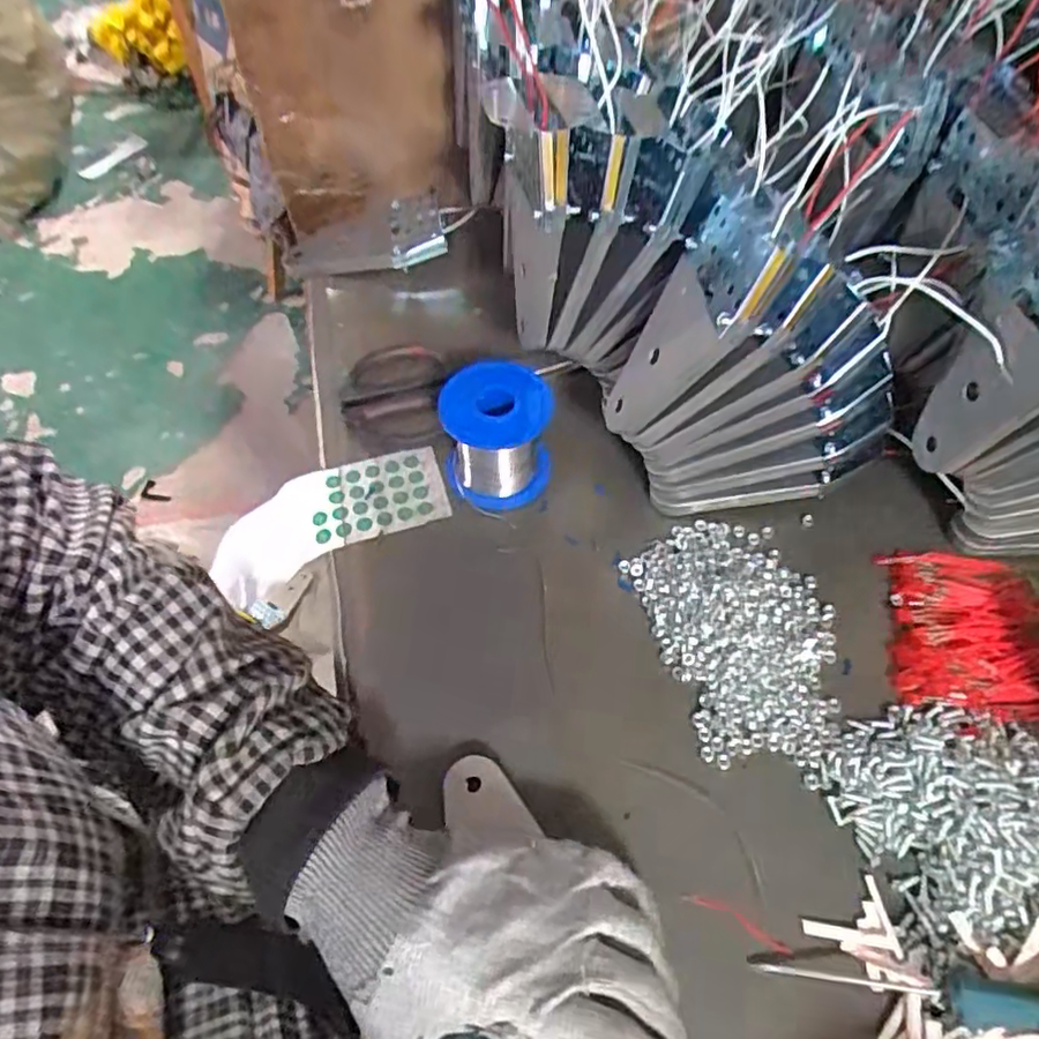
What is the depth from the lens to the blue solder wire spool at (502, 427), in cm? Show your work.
Edges: (495, 360), (495, 512)
Real size across the line of sight ≈ 9.2 cm
Apparent size = 512 - 360 = 152 px
Focal length ≈ 730 px
Distance from the camera = focal length · real size / apparent size = 730 · 9.2 / 152 = 44.2 cm
